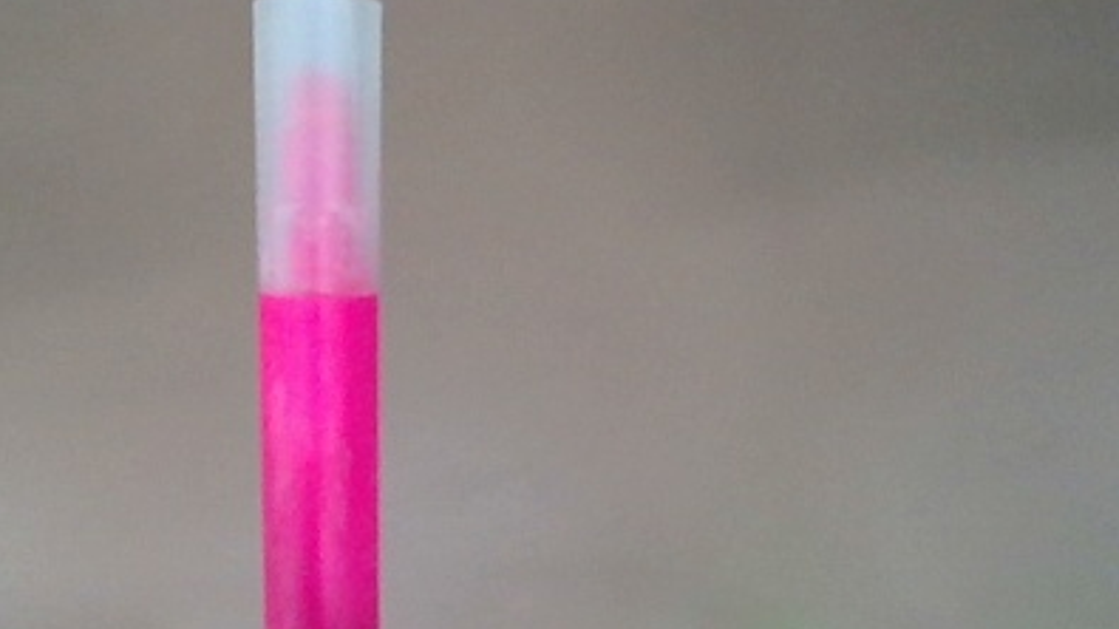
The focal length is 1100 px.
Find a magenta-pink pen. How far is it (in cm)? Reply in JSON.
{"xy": [313, 29], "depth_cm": 12.2}
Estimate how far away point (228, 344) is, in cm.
45.3
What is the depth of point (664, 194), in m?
0.38
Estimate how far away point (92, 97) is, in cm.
37.9
